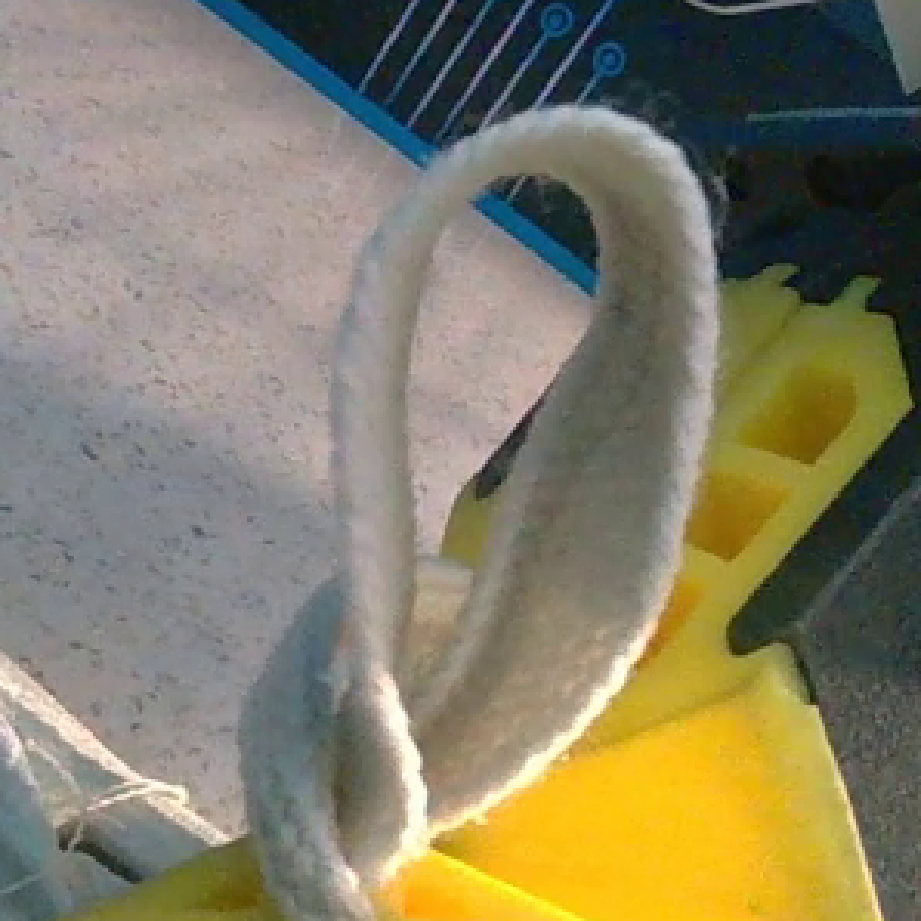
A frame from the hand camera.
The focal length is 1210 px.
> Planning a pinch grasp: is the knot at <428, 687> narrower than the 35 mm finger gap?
Yes
